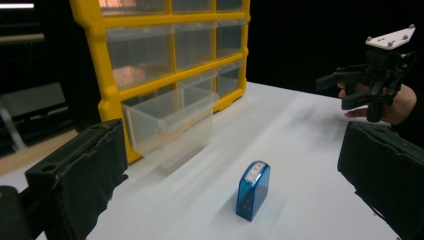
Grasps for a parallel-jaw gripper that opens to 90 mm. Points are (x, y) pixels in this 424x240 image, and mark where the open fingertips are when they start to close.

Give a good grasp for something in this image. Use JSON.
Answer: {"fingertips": [[238, 181], [270, 196]]}

